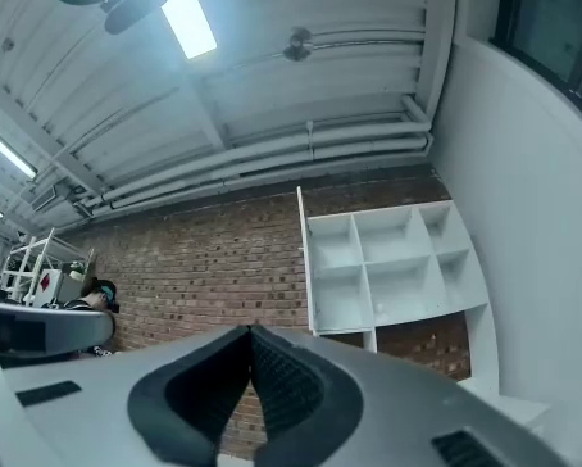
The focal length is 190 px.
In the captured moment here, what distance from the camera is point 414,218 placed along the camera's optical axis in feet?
3.675

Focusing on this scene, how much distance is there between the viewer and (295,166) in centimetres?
159.1

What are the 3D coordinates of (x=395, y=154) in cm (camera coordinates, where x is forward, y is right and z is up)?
(152.1, 88.9, 64.6)

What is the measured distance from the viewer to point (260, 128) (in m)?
1.616

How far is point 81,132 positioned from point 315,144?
2.343 meters

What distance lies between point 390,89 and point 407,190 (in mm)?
847

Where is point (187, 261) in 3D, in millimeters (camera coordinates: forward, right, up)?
(1481, -868, -238)

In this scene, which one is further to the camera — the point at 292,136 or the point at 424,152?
the point at 424,152

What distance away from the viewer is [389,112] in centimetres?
155.1

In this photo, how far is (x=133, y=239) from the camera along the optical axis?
168.5 cm

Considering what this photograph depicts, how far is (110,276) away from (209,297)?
131.1 centimetres

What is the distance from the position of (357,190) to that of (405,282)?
2.648 ft

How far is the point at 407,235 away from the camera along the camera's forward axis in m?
1.239

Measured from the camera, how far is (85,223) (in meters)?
1.974

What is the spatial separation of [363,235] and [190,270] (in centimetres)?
135.5

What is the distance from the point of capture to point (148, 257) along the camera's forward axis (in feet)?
5.090

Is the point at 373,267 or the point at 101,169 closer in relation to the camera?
the point at 373,267

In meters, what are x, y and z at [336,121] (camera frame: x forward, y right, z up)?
(1.620, 0.435, 0.994)

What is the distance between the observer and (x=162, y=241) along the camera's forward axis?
1.613 meters

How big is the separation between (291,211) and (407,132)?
114.0 cm

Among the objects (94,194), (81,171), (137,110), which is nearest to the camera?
(137,110)

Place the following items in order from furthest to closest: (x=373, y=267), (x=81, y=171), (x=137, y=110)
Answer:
1. (x=81, y=171)
2. (x=137, y=110)
3. (x=373, y=267)

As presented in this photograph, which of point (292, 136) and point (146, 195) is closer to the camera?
point (292, 136)
